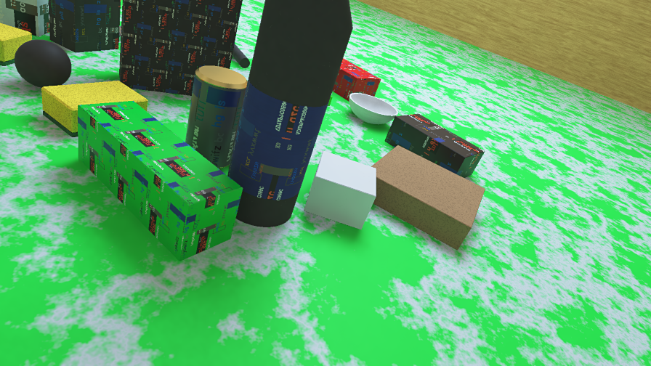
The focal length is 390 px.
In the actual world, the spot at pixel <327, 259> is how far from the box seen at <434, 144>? Approx. 392 millimetres.
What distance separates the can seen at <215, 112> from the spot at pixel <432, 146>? Approx. 428 millimetres.
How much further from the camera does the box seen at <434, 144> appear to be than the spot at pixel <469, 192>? Approx. 117 millimetres.
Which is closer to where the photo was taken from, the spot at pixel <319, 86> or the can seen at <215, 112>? The spot at pixel <319, 86>.
